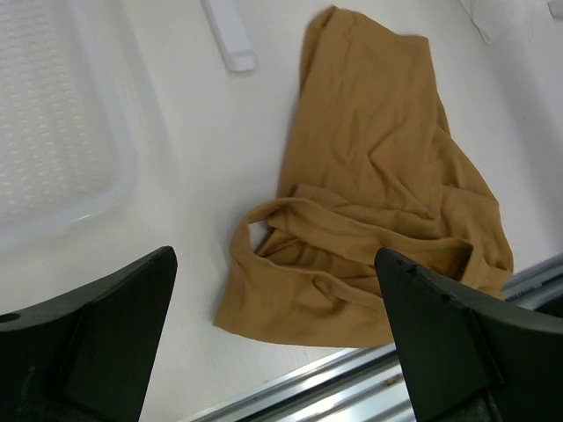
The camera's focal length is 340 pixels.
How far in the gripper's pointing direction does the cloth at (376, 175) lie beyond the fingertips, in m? approximately 0.210 m
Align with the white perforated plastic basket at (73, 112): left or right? left
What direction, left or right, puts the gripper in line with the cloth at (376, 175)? right
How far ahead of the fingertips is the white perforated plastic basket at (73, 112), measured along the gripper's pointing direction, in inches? approximately 8.7 in
